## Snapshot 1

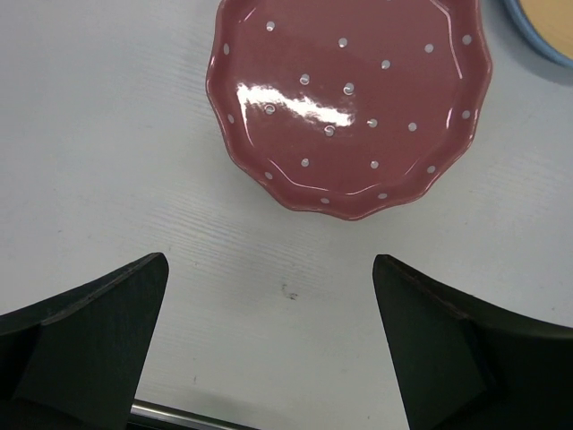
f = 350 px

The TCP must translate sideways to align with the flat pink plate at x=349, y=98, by 0.053 metres to the right.
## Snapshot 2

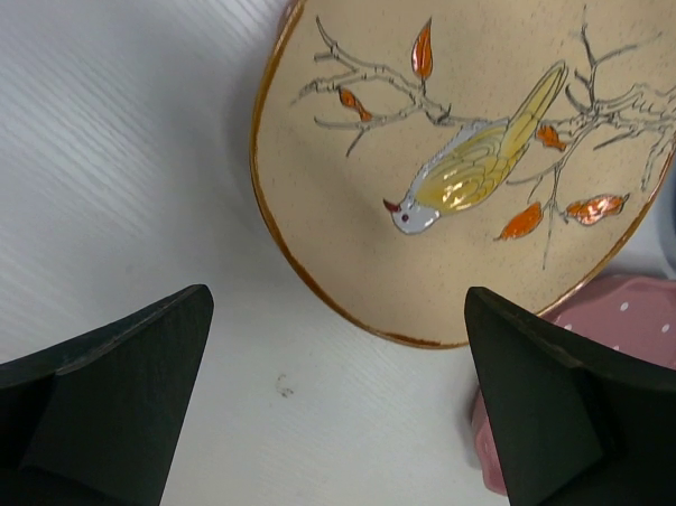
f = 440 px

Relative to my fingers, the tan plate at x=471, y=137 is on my right.
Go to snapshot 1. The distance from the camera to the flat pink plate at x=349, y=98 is 0.253 metres.
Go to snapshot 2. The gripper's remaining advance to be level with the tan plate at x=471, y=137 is 0.077 metres.
